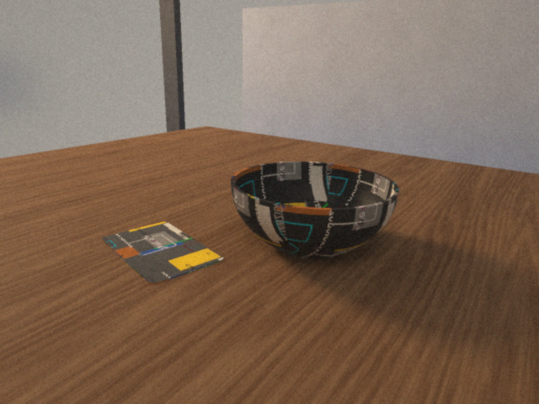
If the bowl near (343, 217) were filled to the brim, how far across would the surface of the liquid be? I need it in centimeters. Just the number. 11.5
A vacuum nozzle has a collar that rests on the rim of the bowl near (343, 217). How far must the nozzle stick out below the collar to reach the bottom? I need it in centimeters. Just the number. 4.3
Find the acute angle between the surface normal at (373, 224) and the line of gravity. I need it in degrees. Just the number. 73
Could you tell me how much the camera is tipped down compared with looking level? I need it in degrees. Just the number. 19
